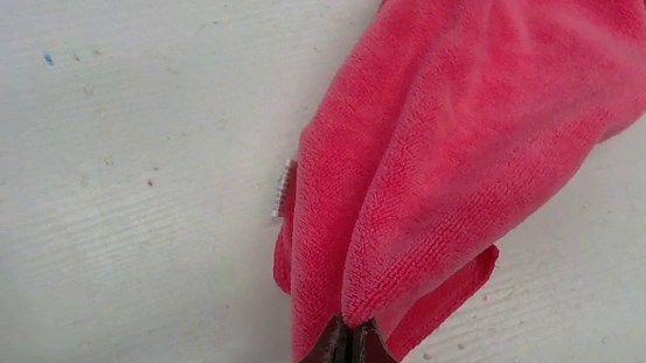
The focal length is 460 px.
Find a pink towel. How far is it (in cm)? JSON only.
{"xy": [488, 72], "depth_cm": 19.5}
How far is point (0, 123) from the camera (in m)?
0.18
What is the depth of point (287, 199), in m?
0.20
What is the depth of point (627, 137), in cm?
24.2
